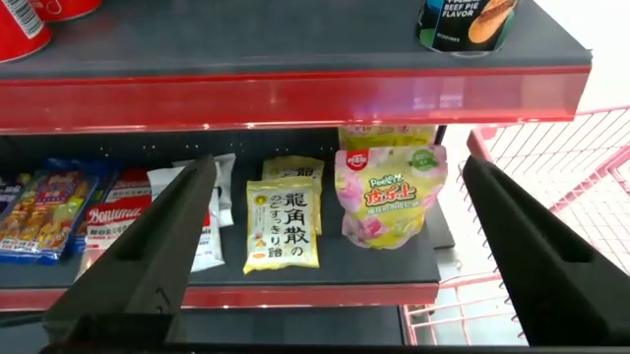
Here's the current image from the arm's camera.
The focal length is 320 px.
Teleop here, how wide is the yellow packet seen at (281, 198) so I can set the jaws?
approx. 4.7 inches

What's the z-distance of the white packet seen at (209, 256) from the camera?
approx. 22.7 inches

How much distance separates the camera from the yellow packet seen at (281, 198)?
approx. 24.9 inches

